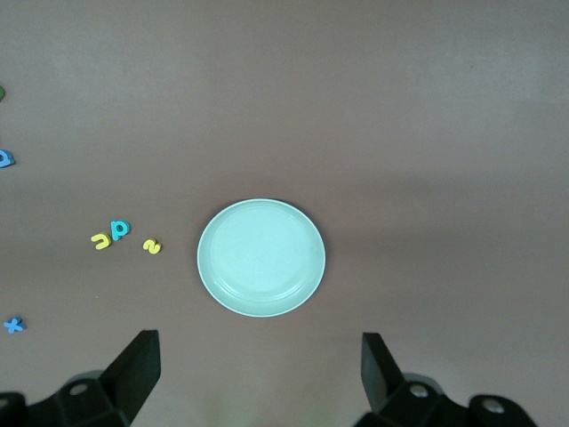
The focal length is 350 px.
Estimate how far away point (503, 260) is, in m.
0.57
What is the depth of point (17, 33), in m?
0.46
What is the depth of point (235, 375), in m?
0.62
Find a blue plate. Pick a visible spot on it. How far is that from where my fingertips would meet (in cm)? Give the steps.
Where the fingertips would meet: pixel (263, 340), depth: about 16.4 cm
Blue plate: pixel (261, 255), depth: about 55.5 cm
Ahead = object depth - fingertip depth = 55.5 - 16.4 = 39.1 cm
Right of the fingertips: about -2.9 cm
Down from the fingertips: about 0.6 cm
Distance = sqrt(ahead^2 + right^2 + down^2) = sqrt(39.1^2 + (-2.9)^2 + 0.6^2) = 39.2 cm
